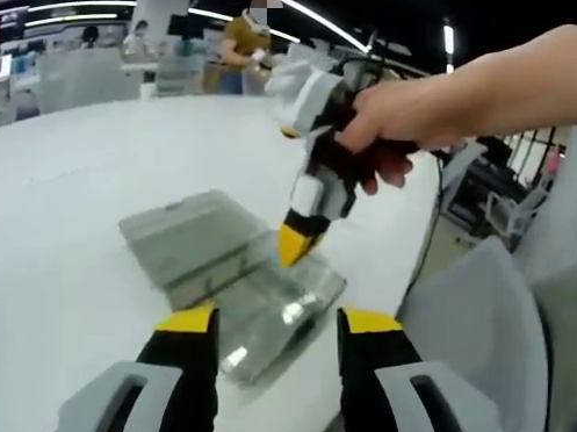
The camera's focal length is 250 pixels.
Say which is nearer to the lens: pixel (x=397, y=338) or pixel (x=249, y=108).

pixel (x=397, y=338)

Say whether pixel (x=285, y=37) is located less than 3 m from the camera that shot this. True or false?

false

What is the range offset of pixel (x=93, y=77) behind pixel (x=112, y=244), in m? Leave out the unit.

0.478

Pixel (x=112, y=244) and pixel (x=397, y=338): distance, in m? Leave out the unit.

0.332

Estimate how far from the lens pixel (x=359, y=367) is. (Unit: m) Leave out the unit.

0.070

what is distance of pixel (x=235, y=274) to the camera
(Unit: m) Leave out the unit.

0.284

